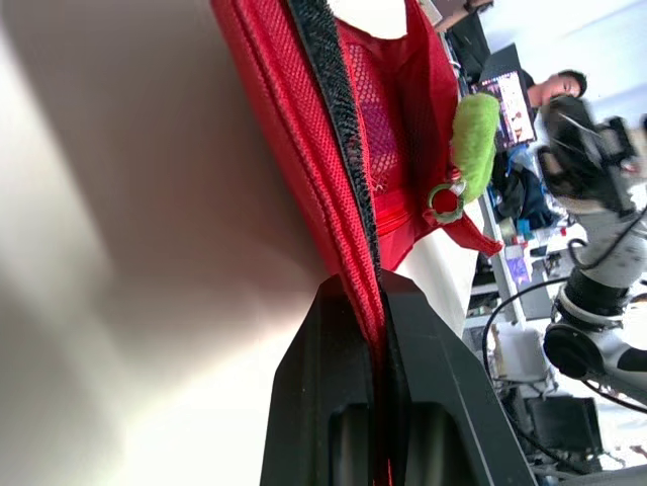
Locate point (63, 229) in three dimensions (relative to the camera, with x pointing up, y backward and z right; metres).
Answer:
(0.003, -0.086, -0.058)

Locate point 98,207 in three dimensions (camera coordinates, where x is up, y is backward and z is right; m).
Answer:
(0.009, -0.094, -0.054)

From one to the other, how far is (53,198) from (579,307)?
0.46m

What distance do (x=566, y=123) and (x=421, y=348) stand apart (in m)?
0.30

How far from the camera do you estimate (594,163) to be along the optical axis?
27.7 cm

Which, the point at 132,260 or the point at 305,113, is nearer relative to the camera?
the point at 305,113

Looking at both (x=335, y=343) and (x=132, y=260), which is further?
(x=132, y=260)

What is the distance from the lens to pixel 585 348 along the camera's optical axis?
0.41 meters

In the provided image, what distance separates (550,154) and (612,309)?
0.20 meters

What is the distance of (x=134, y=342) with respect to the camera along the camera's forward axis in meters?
0.09

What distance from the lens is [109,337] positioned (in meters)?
0.09

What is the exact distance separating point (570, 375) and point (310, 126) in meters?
0.49

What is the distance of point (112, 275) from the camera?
9.3cm

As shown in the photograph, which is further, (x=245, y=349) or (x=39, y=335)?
(x=245, y=349)

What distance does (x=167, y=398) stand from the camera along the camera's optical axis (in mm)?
98

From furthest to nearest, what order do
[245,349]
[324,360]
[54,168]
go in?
[245,349] > [54,168] > [324,360]

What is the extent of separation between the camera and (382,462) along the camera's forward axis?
0.07m

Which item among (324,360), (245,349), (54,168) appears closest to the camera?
(324,360)

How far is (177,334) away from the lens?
0.10m

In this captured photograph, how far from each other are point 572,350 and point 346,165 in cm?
45.9

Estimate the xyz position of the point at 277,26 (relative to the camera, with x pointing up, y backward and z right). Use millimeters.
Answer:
(38, -69, -8)

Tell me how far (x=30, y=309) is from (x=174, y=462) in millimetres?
49

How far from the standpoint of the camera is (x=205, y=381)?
108 mm
